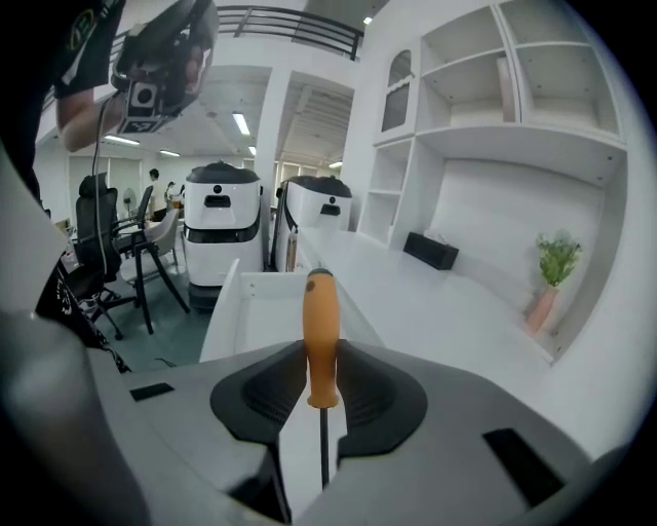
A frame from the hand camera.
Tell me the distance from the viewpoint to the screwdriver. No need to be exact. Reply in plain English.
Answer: About 4 inches from the camera.
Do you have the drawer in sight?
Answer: yes
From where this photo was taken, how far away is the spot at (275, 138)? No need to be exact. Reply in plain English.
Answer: Roughly 51 inches.
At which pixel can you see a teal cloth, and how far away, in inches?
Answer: I'd need a view that shows the teal cloth, and this one doesn't.
